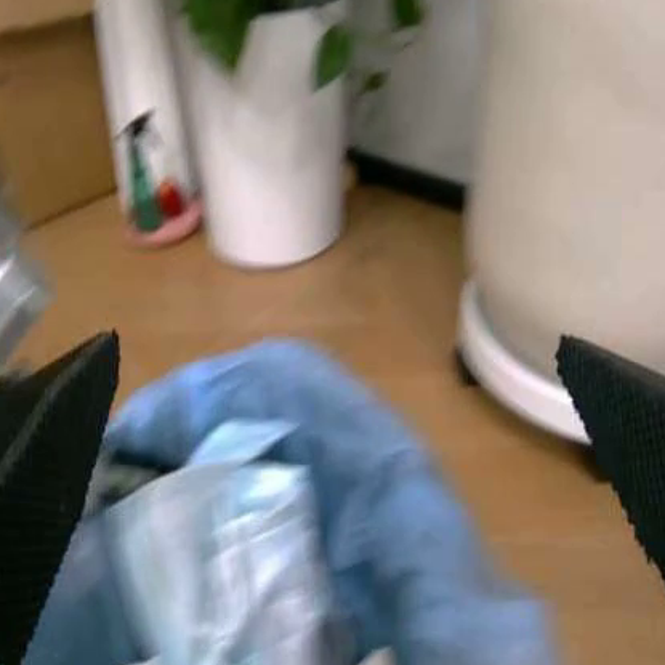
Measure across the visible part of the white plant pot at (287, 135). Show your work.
True size: about 34.0 cm
Endpoints: (194, 144), (342, 130)
Apparent size = sqrt((342 - 194)^2 + (144 - 130)^2) = 149 px
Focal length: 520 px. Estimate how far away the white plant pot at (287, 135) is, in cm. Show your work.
Distance = focal length * true size / apparent size = 520 * 34.0 / 149 = 118.7 cm
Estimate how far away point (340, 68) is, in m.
0.899
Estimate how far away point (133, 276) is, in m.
1.268
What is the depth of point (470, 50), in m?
1.194
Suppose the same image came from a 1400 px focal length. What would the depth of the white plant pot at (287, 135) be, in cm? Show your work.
Distance = focal length * true size / apparent size = 1400 * 34.0 / 149 = 319.5 cm
